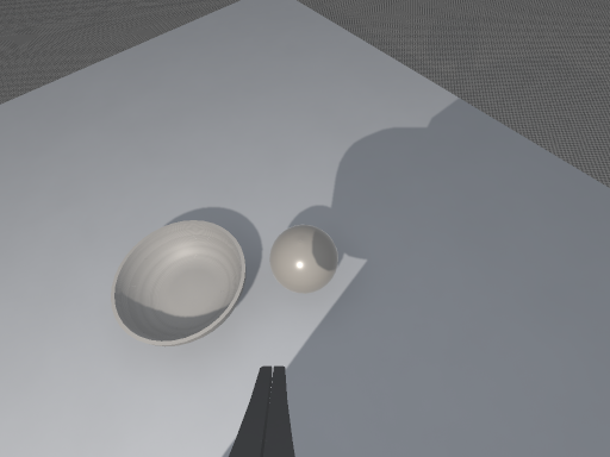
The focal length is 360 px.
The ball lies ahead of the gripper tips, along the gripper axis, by 15.2 cm.
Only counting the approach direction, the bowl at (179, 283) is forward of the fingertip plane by 19.9 cm.
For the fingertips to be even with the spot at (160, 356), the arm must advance 15.6 cm.
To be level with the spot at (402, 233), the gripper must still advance 21.9 cm.
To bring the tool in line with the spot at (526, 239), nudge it right.
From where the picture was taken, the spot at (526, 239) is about 31.9 cm away.
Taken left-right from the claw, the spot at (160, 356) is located 10.6 cm left.
